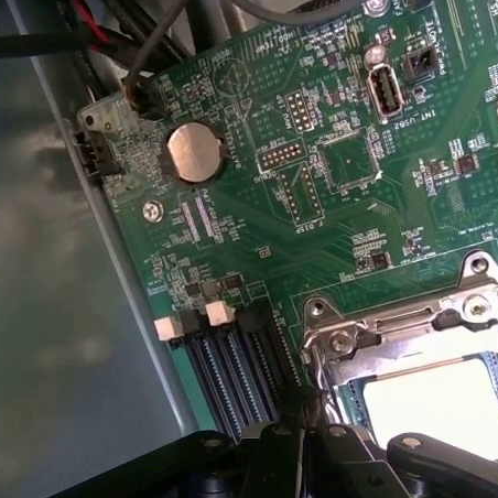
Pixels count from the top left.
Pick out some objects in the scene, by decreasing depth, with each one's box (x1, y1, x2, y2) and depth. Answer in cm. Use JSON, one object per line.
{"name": "black RAM slot", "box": [186, 336, 241, 436], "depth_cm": 17.4}
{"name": "black RAM slot", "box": [198, 334, 250, 439], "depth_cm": 17.0}
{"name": "black RAM slot", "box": [212, 329, 264, 425], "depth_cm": 16.9}
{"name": "black RAM slot", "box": [229, 329, 279, 421], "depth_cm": 16.5}
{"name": "black RAM slot", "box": [237, 301, 301, 394], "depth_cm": 14.4}
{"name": "black cable", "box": [94, 26, 166, 73], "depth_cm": 13.9}
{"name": "black USB port", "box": [368, 65, 404, 123], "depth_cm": 12.7}

